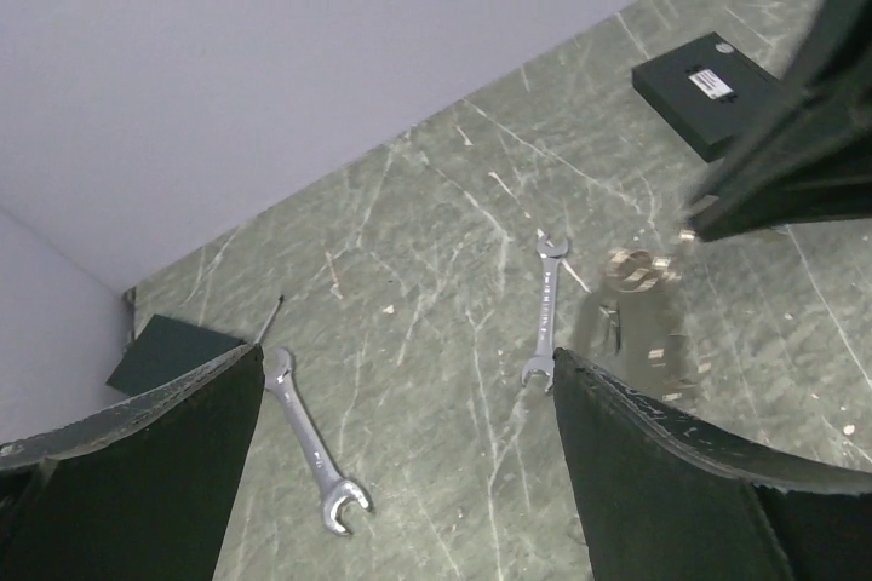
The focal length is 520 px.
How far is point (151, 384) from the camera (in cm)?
58.6
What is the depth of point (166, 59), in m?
0.569
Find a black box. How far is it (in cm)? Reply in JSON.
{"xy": [706, 87], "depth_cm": 55.1}
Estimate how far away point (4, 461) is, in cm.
6.9
